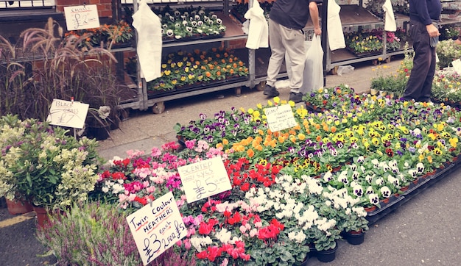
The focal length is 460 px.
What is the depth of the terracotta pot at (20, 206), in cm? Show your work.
Endpoints: (6, 206), (32, 209)
Actual size ~ 22.5 cm
Size in the image = sqrt((32 - 6)**2 + (209 - 206)**2) = 26 px
Depth = focal length * actual size / size in the image = 460 * 22.5 / 26 = 398.1 cm
